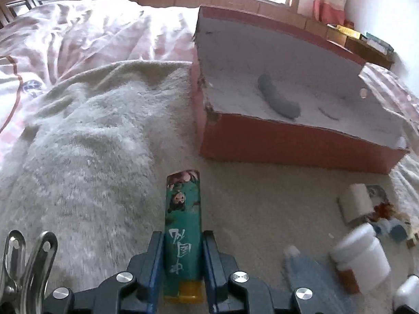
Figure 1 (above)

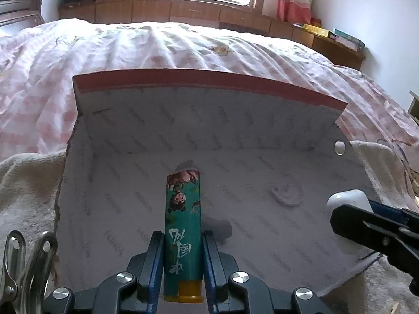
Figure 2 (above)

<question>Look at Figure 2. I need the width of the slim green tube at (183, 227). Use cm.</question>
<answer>2.1 cm</answer>
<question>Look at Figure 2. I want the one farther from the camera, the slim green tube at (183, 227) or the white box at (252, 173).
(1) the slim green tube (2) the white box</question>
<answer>2</answer>
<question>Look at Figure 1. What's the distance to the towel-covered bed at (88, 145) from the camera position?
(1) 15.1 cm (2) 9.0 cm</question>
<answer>1</answer>
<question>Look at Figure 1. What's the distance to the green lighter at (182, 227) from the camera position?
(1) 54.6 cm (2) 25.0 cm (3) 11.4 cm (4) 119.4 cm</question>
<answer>3</answer>
